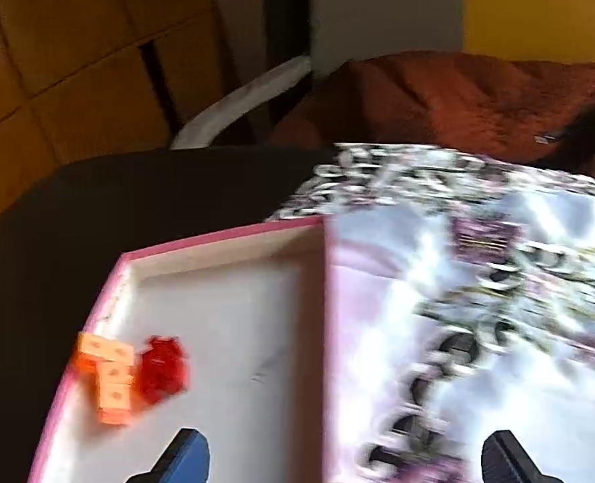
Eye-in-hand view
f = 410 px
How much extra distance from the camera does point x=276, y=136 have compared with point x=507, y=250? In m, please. 0.522
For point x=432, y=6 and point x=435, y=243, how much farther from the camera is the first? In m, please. 0.445
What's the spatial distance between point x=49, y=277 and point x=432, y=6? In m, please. 0.858
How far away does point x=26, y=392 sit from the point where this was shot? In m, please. 0.290
